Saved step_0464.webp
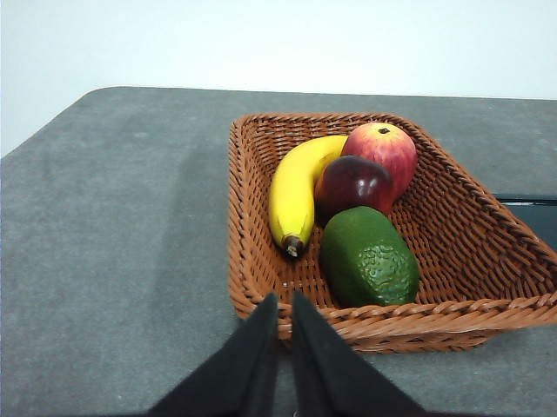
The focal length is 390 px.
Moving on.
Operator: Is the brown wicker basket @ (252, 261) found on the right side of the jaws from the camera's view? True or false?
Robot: False
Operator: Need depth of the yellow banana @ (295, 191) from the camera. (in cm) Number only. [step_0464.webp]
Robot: 31.8
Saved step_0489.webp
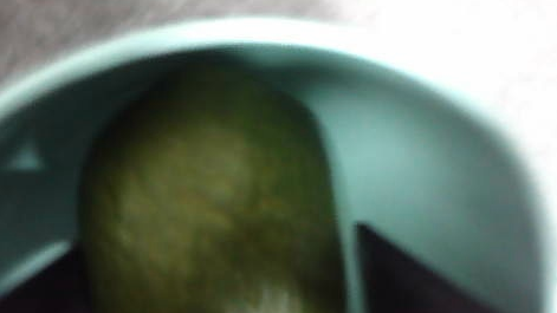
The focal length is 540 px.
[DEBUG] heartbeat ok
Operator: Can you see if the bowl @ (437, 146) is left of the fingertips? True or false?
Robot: False
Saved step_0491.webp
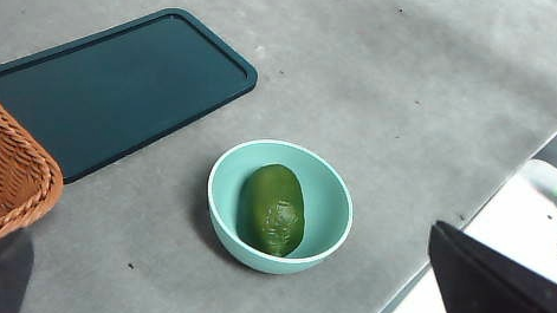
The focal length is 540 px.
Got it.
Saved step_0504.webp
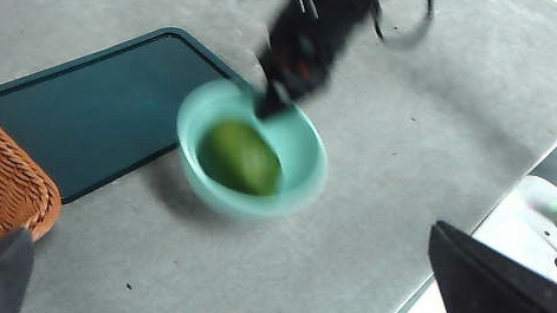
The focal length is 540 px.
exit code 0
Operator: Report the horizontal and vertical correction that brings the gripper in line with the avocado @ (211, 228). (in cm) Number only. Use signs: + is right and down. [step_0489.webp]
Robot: [-0.5, -2.1]
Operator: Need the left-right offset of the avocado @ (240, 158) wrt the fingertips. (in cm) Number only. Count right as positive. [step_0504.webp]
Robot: 0.5
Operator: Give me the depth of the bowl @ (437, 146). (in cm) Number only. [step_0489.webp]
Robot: 15.8
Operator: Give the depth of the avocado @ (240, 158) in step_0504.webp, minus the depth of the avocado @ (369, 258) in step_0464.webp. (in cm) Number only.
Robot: 21.8
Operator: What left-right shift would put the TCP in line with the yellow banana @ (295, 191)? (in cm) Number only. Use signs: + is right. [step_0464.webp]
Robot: 0.7
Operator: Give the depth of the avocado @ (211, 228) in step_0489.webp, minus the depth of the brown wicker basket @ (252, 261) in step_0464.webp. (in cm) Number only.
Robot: -14.2
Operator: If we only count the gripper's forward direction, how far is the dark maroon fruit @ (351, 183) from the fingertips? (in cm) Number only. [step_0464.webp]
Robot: 19.0
